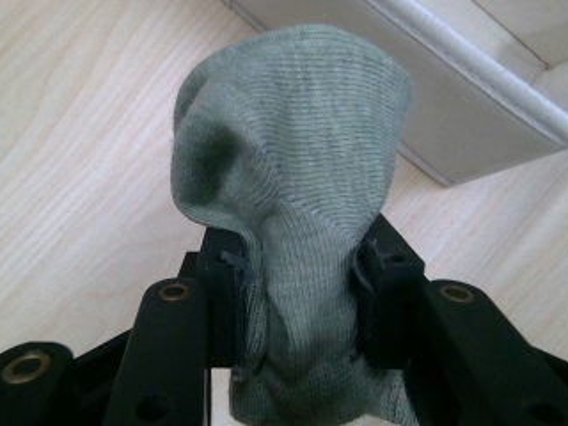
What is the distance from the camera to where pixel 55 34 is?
0.795 feet

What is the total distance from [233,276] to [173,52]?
214mm

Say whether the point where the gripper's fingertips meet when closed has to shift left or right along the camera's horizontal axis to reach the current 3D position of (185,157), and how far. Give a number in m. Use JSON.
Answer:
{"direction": "left", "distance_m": 0.025}

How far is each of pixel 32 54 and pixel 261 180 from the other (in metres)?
0.241

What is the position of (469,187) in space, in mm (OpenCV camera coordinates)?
(118, -16, 254)

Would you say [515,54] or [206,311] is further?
[515,54]

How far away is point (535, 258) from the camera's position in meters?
0.253

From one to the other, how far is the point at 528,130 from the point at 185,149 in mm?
139

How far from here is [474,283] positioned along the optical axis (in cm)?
24.9

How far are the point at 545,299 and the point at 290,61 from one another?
25.1cm

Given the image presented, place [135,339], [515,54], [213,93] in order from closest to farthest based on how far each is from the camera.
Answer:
[135,339]
[213,93]
[515,54]

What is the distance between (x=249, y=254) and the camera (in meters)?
0.091

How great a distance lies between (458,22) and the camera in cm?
25.3

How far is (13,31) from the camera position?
0.240 m

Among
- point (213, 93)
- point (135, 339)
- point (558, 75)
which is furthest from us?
point (558, 75)

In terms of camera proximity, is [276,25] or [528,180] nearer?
[276,25]

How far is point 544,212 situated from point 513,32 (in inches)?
4.51

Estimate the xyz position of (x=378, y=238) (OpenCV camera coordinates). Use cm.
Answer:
(2.2, 0.6, 9.0)

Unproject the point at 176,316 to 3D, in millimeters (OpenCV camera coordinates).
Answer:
(-19, 18, 66)

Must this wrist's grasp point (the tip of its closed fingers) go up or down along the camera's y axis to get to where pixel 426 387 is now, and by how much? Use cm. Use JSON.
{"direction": "down", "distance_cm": 2.6}

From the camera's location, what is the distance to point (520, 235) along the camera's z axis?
0.832 ft

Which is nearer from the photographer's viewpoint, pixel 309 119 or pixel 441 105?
pixel 309 119

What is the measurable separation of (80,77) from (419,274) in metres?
0.248

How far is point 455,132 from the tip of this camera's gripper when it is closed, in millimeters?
122

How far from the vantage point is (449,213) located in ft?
0.826

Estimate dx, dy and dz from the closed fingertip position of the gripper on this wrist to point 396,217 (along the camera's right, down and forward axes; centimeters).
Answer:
(6.9, -0.5, 13.5)

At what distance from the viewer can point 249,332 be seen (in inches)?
3.57
